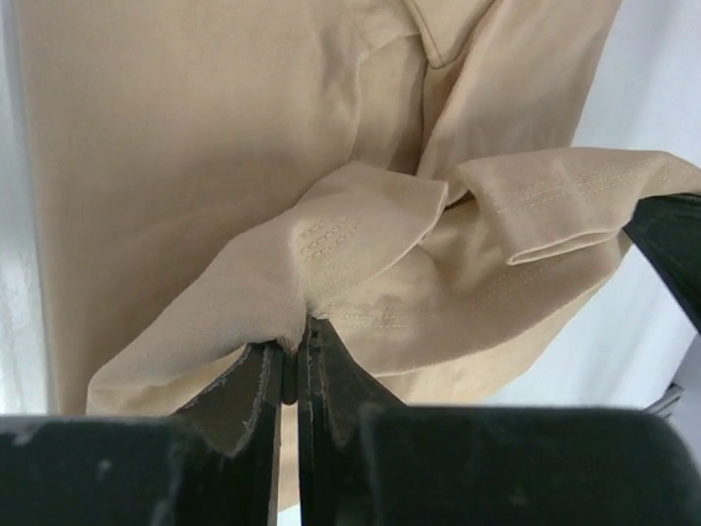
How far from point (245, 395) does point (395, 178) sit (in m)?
0.12

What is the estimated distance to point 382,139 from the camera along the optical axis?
0.20 metres

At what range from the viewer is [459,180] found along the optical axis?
201 millimetres

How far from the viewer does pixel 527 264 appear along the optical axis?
0.671 feet

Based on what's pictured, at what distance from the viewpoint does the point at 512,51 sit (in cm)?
21.6

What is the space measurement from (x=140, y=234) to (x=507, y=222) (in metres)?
0.12

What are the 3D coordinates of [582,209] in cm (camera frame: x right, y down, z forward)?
(8.3, -1.9, 19.8)

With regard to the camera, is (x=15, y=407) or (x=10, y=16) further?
(x=15, y=407)

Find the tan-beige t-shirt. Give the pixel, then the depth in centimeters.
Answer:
[193,108], 15.5 centimeters

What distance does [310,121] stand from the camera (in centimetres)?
18.0

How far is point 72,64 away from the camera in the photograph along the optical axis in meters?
0.13

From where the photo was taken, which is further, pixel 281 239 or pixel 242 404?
pixel 281 239

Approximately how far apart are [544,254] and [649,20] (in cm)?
19.1

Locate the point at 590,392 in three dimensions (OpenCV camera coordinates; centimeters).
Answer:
(22.5, 12.2, 52.1)

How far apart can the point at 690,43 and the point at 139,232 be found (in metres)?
0.35

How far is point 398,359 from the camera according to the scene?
18.9 cm

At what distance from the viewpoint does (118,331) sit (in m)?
0.17

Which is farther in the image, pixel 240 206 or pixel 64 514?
pixel 240 206
